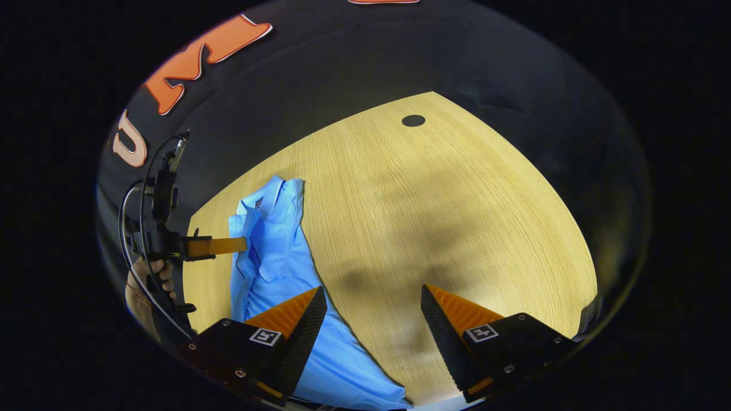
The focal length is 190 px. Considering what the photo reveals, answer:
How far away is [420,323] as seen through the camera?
0.530 ft

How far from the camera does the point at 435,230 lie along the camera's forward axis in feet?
0.709

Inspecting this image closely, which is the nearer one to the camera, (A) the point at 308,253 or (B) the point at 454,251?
(B) the point at 454,251

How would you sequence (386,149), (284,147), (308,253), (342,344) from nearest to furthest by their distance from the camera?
(342,344), (308,253), (386,149), (284,147)

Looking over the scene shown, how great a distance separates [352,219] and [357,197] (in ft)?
0.145

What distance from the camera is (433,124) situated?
12.74 inches

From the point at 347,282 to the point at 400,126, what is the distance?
13.48 inches

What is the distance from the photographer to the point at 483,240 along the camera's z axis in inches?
7.31

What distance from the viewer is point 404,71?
1.091 feet

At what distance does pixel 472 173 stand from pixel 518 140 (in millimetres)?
318

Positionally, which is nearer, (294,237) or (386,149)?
(294,237)

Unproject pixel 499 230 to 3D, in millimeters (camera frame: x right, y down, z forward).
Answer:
(164, 34, 183)

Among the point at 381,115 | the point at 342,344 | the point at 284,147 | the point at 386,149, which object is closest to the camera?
the point at 342,344

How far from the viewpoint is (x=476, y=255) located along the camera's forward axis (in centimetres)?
18.0

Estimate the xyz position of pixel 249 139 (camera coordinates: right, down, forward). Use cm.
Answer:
(-31.8, -20.9, 41.2)

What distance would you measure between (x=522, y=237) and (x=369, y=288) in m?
0.206

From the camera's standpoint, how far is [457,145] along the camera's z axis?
0.275 meters

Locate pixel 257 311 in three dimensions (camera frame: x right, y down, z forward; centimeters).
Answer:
(-18.2, 19.8, 22.5)

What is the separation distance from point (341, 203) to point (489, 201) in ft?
0.719

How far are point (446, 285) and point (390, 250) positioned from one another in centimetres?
8.4

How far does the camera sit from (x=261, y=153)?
1.563 feet

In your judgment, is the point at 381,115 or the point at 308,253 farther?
the point at 381,115

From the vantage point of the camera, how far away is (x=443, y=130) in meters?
0.306
